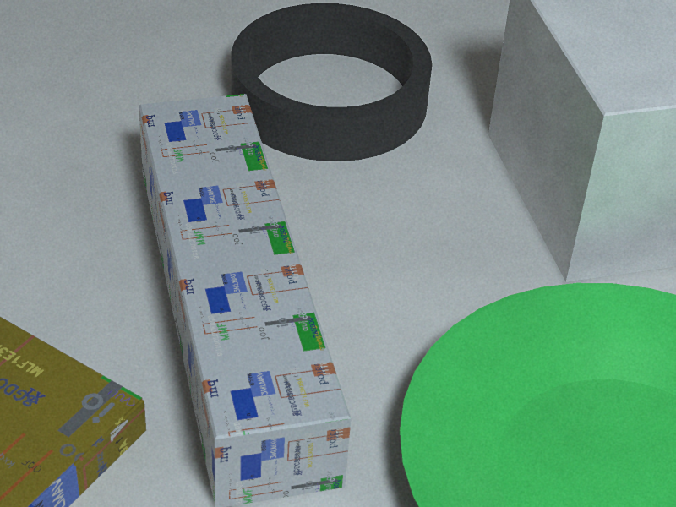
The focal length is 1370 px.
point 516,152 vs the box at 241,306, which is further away point 516,152
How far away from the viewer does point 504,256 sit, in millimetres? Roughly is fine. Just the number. 576
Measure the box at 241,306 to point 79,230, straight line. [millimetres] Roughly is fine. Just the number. 114
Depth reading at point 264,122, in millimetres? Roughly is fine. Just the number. 614
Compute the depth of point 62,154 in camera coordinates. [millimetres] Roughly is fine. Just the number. 610
